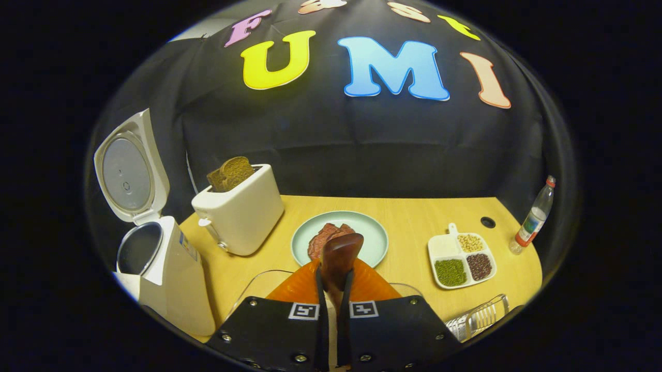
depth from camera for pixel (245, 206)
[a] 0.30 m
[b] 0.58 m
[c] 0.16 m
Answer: [a] 0.30 m
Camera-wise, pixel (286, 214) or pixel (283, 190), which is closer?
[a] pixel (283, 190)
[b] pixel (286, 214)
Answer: [b] pixel (286, 214)
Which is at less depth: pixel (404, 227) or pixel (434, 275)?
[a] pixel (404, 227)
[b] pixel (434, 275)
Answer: [b] pixel (434, 275)
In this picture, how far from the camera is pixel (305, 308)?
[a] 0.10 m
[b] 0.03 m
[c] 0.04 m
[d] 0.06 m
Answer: [d] 0.06 m
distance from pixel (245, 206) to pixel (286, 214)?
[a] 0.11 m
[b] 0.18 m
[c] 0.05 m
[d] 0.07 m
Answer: [b] 0.18 m
